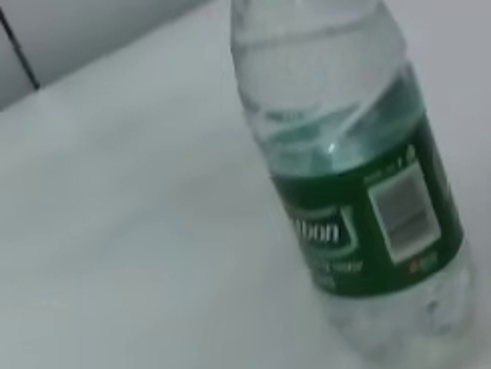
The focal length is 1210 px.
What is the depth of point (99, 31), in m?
0.894
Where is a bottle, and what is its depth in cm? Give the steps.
Pixel: (333, 103)
Edges: (258, 143), (419, 92)
Size in the image = √((419 - 258)² + (143 - 92)²) = 169 px
Real size ≈ 5.7 cm
Distance = focal length · real size / size in the image = 1210 · 5.7 / 169 = 40.8 cm
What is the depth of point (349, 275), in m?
0.433
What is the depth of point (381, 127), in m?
0.403
